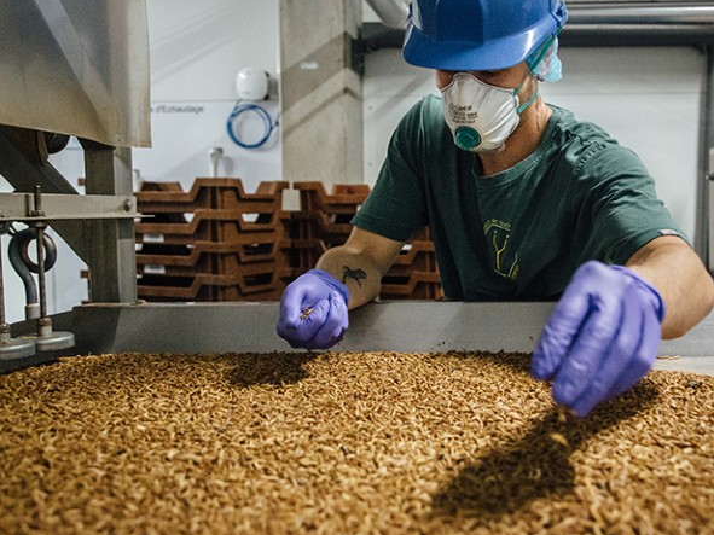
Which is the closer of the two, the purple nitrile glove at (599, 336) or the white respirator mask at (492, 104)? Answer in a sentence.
Of the purple nitrile glove at (599, 336) and the white respirator mask at (492, 104), nearest the camera position is the purple nitrile glove.

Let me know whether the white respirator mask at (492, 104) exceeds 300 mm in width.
No

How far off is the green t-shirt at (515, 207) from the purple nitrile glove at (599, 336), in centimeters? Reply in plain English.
Straight-line distance, the purple nitrile glove at (599, 336) to the green t-shirt at (515, 207): 53.7 cm.

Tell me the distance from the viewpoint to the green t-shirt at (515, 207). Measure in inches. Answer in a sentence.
Seen from the camera, the green t-shirt at (515, 207) lies at a depth of 64.0 in.

